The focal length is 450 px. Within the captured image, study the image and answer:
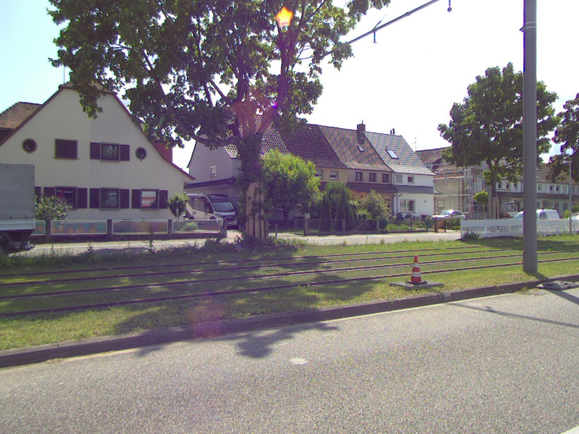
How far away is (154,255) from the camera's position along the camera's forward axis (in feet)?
43.4

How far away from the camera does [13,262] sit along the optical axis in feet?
36.0

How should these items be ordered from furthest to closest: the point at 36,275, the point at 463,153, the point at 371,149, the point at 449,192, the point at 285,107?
the point at 449,192 → the point at 371,149 → the point at 463,153 → the point at 285,107 → the point at 36,275

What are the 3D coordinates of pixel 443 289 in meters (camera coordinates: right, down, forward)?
(2.74, 1.25, 8.36)

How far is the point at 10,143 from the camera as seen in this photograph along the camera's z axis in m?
23.9

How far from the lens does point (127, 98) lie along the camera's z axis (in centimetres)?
1720

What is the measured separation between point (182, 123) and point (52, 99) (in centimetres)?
1395

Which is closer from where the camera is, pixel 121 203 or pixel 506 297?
pixel 506 297

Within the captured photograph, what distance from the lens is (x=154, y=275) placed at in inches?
388

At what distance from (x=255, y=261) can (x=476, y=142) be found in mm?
18255

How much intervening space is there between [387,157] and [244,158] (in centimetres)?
3490

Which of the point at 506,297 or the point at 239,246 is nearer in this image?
the point at 506,297

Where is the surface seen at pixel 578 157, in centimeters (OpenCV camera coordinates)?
(2165, -436, 3557)

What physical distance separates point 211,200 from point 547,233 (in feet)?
79.0

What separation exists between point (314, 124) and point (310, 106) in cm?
2869

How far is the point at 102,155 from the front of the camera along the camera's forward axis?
2704cm

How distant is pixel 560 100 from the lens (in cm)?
3931

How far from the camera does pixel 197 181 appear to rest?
41.1m

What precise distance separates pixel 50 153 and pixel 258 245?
1666cm

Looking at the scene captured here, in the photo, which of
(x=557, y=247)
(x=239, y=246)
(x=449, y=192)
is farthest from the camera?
(x=449, y=192)

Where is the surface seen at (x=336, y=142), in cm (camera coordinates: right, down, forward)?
(488, -758, 4719)

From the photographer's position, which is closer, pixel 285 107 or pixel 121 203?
pixel 285 107

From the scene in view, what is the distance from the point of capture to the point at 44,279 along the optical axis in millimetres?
8972
